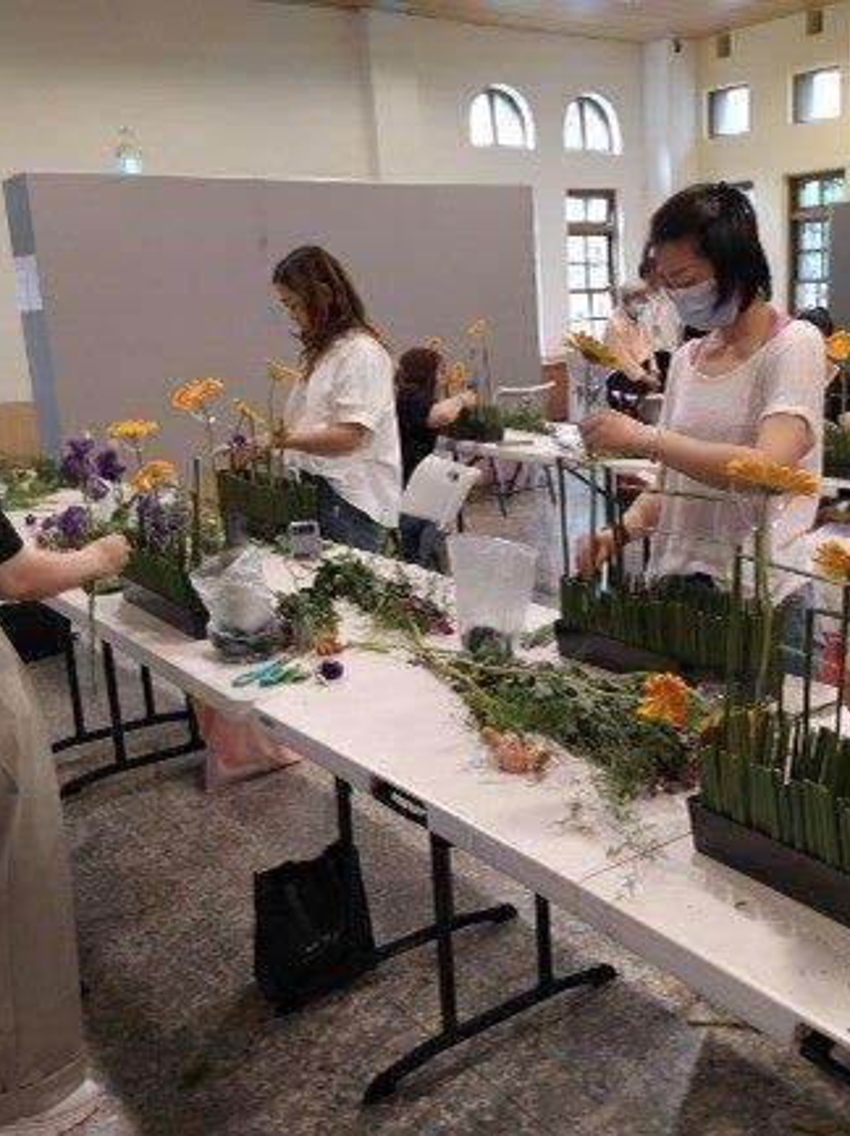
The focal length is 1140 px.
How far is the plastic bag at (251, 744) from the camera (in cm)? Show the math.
Edge pixels: (203, 758), (297, 758)
Real span ~ 27.0 cm
Span in pixels = 297 - 203 = 94 px
Distance = focal length * real span / span in pixels = 1140 * 27.0 / 94 = 327.4 cm
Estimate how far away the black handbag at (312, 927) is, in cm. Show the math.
Edge pixels: (303, 858), (301, 1007)
Real span ~ 29.2 cm
Span in pixels = sqrt((303 - 301)**2 + (1007 - 858)**2) = 149 px
Distance = focal length * real span / span in pixels = 1140 * 29.2 / 149 = 223.4 cm
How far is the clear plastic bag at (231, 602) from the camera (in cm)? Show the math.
Edge pixels: (221, 551), (253, 659)
Real span ~ 20.4 cm
Span in pixels = sqrt((253 - 221)**2 + (659 - 551)**2) = 113 px
Distance = focal length * real span / span in pixels = 1140 * 20.4 / 113 = 205.8 cm
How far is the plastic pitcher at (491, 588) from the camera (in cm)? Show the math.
Edge pixels: (462, 533), (462, 641)
Real span ~ 18.6 cm
Span in pixels = 641 - 533 = 108 px
Distance = focal length * real span / span in pixels = 1140 * 18.6 / 108 = 196.3 cm
